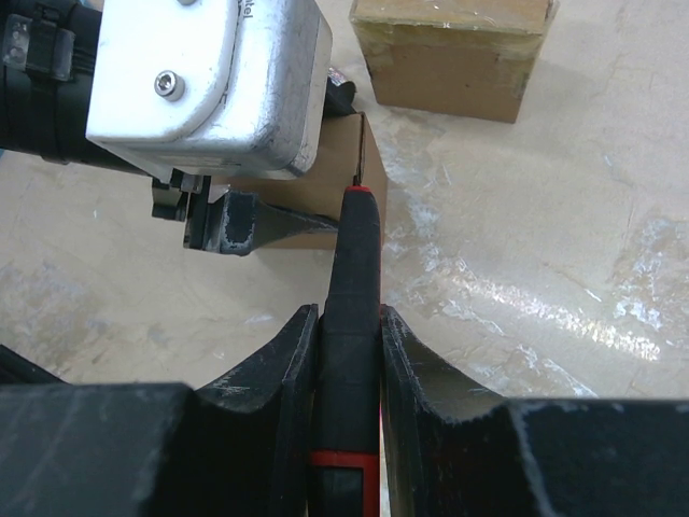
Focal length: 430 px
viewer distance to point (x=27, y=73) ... 13.4 cm
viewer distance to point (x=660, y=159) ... 29.6 cm
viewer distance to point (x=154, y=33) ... 8.6 cm
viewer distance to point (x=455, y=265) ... 31.2 cm
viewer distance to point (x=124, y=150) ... 9.8 cm
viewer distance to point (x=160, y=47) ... 8.5 cm
